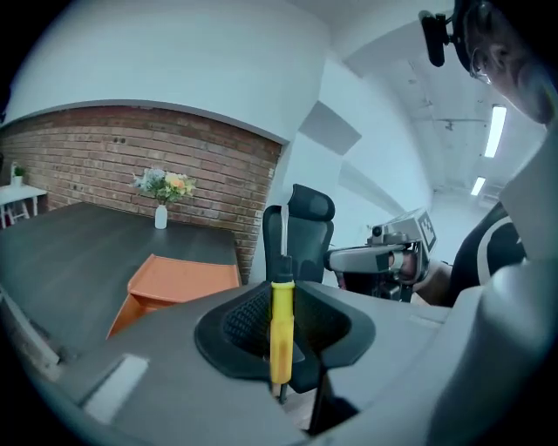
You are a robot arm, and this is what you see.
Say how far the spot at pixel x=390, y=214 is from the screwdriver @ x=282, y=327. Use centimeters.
about 252 cm
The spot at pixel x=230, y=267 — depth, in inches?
about 14 in
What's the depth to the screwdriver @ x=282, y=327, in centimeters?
about 9 cm
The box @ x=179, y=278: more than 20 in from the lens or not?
no
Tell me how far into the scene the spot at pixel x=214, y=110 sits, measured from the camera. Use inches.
about 21 in
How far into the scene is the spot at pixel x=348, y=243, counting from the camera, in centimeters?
about 144 cm
